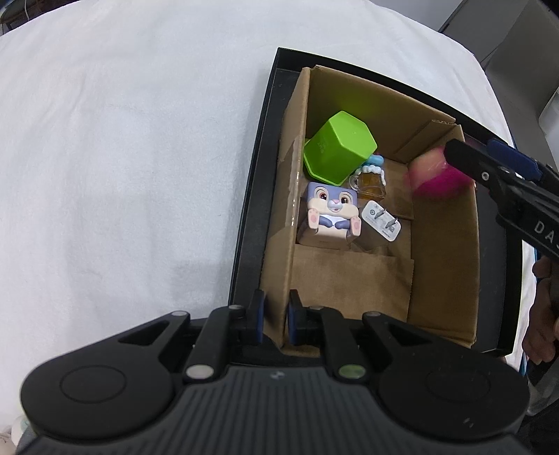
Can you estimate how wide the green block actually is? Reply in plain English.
In reality, the green block is 1.7 inches wide.
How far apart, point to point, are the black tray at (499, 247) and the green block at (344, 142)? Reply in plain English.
The green block at (344, 142) lies at a distance from the black tray at (499, 247) of about 12.5 inches.
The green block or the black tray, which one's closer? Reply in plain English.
Of the black tray and the green block, the lower depth value goes to the green block.
